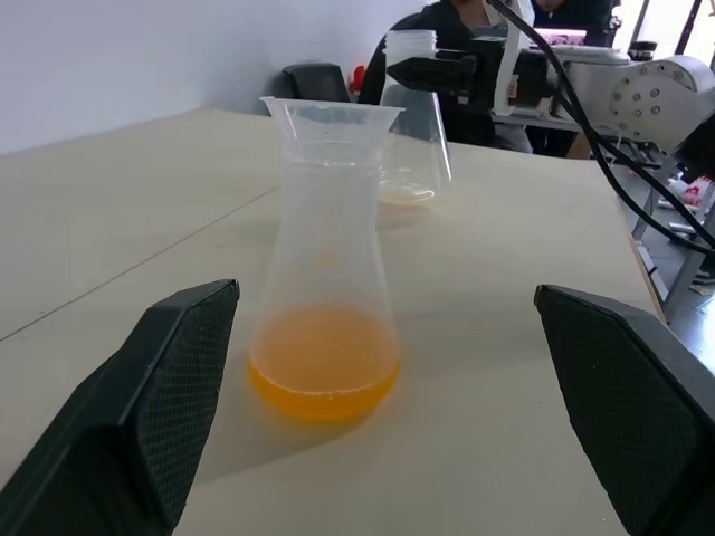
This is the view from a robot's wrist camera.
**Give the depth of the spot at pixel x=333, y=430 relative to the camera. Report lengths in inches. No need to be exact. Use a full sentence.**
The estimated depth of the spot at pixel x=333, y=430 from the camera is 8 inches.

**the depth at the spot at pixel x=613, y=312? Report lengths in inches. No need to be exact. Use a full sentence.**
The distance from the camera to the spot at pixel x=613, y=312 is 3 inches.

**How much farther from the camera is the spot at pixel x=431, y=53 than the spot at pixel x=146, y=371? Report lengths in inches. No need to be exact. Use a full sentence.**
Along the optical axis, the spot at pixel x=431, y=53 is offset behind the spot at pixel x=146, y=371 by 11 inches.

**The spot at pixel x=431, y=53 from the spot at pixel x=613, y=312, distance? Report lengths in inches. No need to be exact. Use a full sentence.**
The segment joining the spot at pixel x=431, y=53 and the spot at pixel x=613, y=312 has a length of 13 inches.

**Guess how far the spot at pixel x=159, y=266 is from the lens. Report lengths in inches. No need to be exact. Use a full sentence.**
The z-distance from the camera to the spot at pixel x=159, y=266 is 14 inches.

